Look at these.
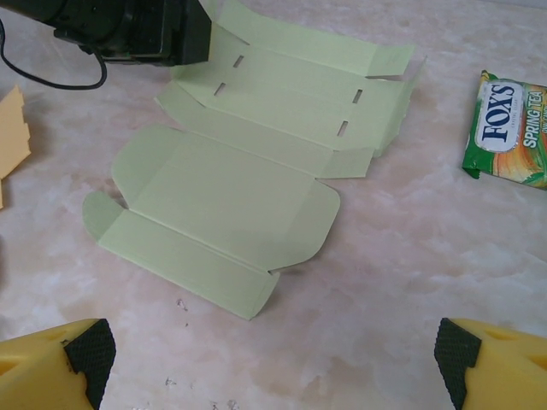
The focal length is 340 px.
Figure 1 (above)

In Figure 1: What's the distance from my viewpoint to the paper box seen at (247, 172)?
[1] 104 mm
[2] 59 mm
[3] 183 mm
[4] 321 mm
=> [4]
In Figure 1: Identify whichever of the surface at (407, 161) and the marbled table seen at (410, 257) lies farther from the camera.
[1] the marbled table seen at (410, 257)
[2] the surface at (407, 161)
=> [2]
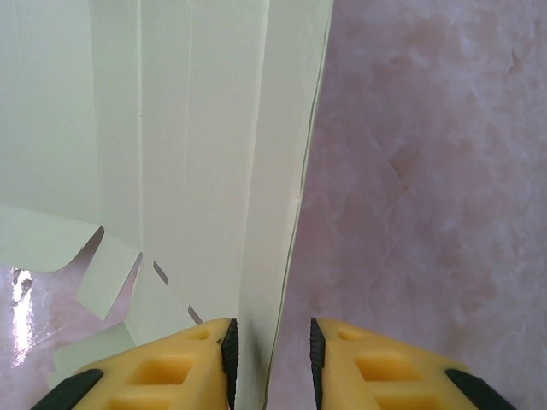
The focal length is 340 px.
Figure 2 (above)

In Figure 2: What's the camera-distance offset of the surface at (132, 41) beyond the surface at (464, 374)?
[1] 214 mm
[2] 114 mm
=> [2]
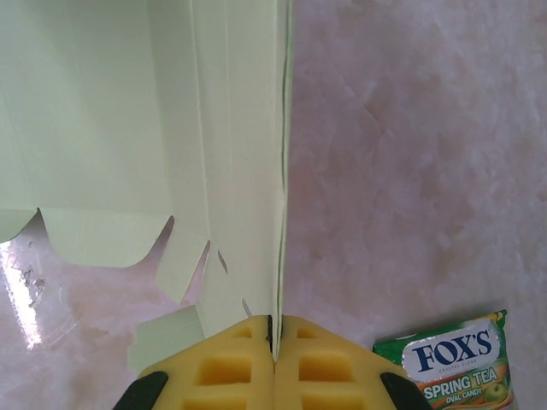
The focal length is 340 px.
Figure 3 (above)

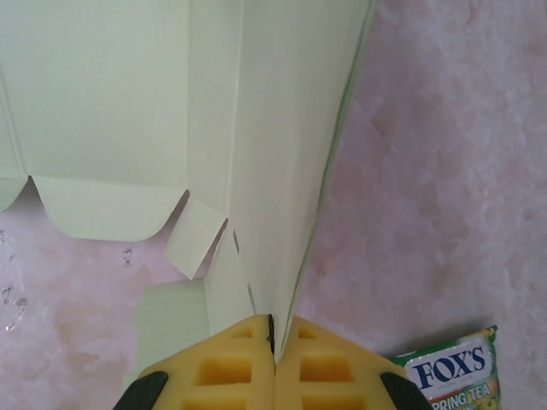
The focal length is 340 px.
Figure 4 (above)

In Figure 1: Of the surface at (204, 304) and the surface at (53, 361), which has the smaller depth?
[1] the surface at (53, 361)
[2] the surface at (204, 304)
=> [1]
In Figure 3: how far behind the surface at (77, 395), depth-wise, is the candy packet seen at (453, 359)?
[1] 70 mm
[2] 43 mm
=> [2]
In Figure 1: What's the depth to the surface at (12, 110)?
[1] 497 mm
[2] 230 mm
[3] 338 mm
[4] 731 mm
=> [3]
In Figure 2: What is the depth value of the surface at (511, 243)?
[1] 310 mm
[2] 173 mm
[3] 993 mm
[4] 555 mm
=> [1]
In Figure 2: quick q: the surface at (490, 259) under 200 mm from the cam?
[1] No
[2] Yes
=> [1]
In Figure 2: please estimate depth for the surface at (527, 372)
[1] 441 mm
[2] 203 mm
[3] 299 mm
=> [3]
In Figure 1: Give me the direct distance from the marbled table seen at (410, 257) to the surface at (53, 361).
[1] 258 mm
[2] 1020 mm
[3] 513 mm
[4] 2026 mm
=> [1]
